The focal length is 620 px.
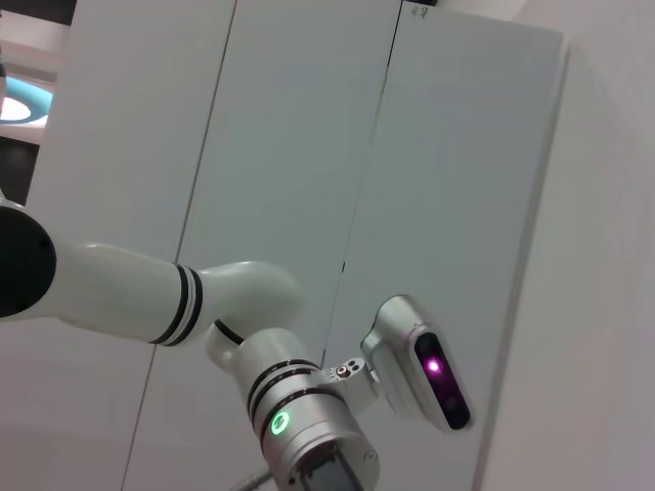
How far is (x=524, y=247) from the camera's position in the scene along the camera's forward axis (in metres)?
1.385

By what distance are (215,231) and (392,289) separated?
43.4 cm

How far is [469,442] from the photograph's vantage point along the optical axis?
137.0 cm

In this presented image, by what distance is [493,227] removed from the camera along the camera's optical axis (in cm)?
139.5

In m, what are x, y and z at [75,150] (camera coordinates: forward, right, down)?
(1.466, -0.608, -0.229)

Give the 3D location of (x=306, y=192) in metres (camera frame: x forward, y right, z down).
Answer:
(1.435, -0.065, -0.130)

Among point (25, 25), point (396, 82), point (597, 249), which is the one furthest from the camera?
point (25, 25)

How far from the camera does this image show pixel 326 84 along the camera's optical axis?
1436mm

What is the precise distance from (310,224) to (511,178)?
1.525ft

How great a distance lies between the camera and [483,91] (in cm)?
140.9

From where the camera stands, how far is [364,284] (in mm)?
1414

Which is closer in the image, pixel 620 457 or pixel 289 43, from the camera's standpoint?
pixel 620 457

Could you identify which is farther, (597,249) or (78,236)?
(78,236)

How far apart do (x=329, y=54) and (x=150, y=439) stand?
977mm

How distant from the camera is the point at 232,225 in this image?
4.749 feet

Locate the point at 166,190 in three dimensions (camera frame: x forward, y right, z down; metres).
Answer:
(1.459, -0.395, -0.136)

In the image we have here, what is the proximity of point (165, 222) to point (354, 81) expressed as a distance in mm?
550

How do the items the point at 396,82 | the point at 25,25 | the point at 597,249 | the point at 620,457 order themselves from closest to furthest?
the point at 620,457 < the point at 597,249 < the point at 396,82 < the point at 25,25

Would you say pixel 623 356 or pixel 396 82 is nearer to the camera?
pixel 623 356

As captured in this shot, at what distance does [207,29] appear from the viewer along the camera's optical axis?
1456mm

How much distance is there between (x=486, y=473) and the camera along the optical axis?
1.347 meters

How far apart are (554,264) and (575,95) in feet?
1.202

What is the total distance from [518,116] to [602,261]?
0.492 metres
